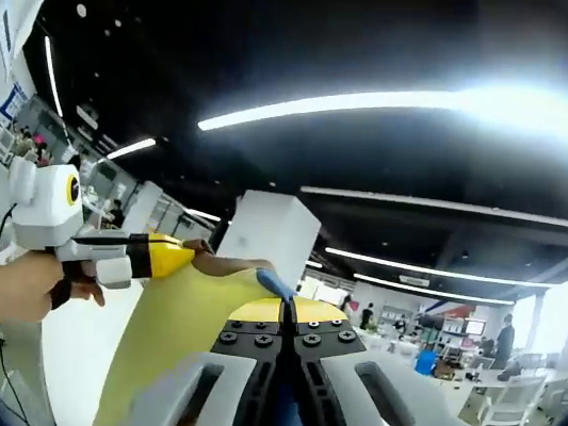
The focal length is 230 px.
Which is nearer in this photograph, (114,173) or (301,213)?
(301,213)

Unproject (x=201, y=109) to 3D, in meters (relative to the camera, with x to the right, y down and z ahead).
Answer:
(-1.128, -1.398, 2.694)

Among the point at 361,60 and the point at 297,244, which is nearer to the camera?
the point at 361,60

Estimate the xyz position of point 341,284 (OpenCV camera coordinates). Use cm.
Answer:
(166.4, 211.9, 621.9)

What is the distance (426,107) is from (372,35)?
0.700 metres

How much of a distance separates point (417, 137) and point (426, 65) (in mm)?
814

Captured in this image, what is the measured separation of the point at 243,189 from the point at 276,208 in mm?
1203

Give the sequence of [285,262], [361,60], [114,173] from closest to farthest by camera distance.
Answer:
[361,60] → [285,262] → [114,173]

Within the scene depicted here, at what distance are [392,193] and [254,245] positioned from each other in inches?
82.60

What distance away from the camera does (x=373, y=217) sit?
10.973ft

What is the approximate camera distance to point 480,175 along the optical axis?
5.901ft

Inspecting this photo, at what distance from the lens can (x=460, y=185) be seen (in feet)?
6.859

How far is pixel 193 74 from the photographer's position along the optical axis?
7.105ft

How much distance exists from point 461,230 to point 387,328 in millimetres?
4508

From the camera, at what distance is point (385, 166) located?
244.1cm

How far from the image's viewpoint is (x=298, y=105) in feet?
5.493

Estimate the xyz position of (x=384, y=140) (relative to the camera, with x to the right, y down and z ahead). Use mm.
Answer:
(1048, -752, 2105)

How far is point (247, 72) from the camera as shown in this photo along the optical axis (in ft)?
6.452

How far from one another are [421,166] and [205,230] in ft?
18.768

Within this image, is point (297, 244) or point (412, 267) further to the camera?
point (412, 267)

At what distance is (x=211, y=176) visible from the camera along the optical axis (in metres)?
4.369

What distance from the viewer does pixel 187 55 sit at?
6.325ft

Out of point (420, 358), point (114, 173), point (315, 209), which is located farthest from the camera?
point (114, 173)
